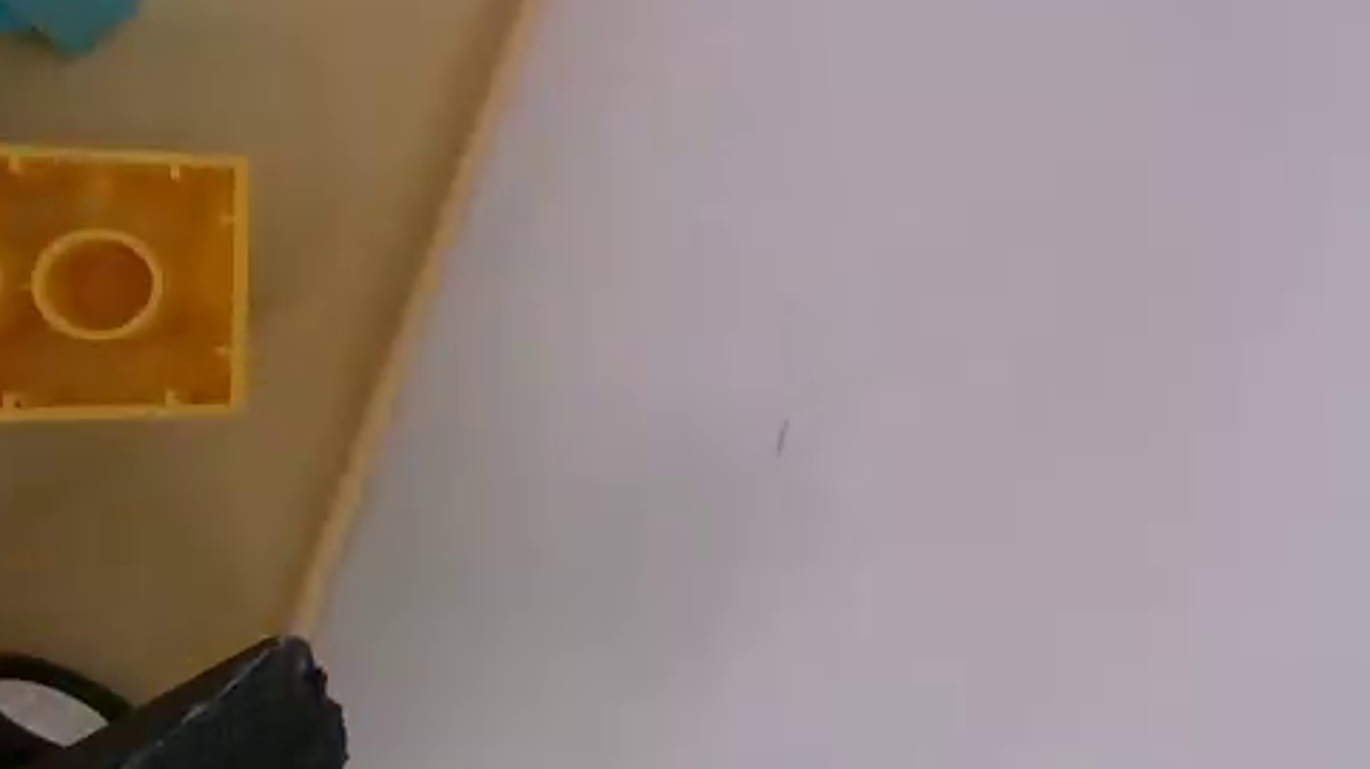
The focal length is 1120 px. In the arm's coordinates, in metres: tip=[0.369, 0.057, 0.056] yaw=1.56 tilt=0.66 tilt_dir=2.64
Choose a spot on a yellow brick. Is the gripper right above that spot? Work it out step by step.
Yellow brick: pixel (98, 286)
Spot straight below the gripper: (667, 579)
Gap right in the picture ≈ -0.074 m
Gap up in the picture ≈ 0.040 m
Picture right, in the arm's axes = (cos(yaw), sin(yaw)) = (cos(1.56), sin(1.56)) = (0.011, 1.000)
Picture up, in the arm's axes = (-sin(yaw), cos(yaw)) = (-1.000, 0.011)
Move = gap right × picture right + gap up × picture up = -0.074 × (0.011, 1.000) + 0.040 × (-1.000, 0.011) = (-0.041, -0.074) m
New position = tip + move = (0.369, 0.057) + (-0.041, -0.074) = (0.328, -0.017) m
Length of the move = √((-0.041)² + (-0.074)²) = 0.085 m
Lined up (within 0.02 m)? 0.085 ≥ 0.02, so no
